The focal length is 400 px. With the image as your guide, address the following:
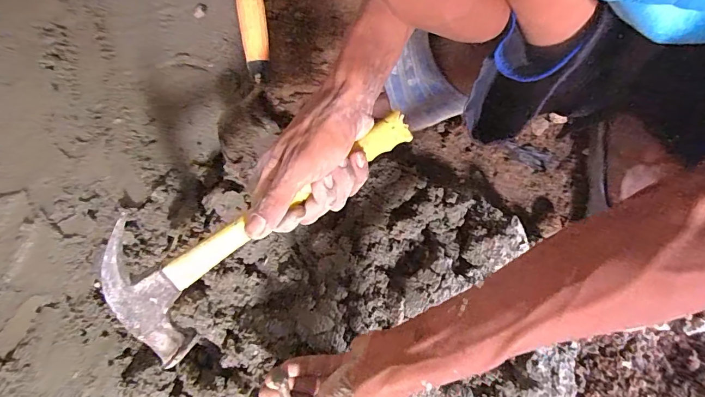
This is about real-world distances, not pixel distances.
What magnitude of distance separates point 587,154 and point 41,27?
0.71 m

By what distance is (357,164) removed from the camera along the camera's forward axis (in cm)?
33.2

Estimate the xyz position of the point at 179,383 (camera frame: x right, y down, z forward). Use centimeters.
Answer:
(-18.8, 20.1, 43.2)

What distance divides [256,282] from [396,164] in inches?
7.64

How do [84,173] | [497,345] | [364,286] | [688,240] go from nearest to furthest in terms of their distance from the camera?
[688,240]
[497,345]
[364,286]
[84,173]

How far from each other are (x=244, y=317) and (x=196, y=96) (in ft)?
0.91

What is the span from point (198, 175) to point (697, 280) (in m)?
0.47

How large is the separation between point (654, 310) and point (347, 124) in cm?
23.0

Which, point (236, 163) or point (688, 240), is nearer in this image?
point (688, 240)

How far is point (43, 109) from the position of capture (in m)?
0.49

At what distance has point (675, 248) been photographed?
225 millimetres

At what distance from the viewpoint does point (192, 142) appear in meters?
0.49

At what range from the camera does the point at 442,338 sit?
0.29 meters

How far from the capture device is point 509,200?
495 mm

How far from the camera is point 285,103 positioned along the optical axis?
524mm

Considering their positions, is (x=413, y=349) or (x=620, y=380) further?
(x=620, y=380)

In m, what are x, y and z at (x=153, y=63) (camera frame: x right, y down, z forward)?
(-0.251, -0.171, 0.503)

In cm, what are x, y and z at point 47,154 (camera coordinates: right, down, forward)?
(-36.5, -5.3, 47.6)

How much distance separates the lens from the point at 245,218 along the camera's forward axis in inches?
12.20

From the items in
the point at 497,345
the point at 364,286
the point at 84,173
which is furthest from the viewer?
the point at 84,173

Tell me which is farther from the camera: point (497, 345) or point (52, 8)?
point (52, 8)

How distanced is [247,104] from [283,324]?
24.0 centimetres

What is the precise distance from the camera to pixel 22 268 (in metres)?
0.46
